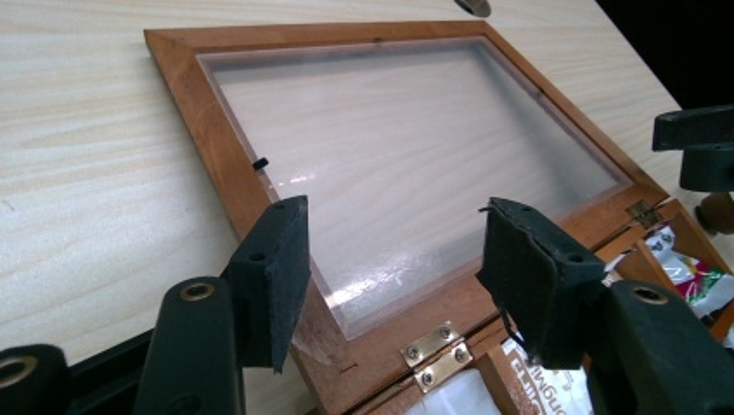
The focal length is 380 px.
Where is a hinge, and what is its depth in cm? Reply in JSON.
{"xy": [437, 355], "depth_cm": 13.2}
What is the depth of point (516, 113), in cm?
30.4
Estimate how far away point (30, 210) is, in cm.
14.6
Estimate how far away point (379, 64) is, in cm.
26.3
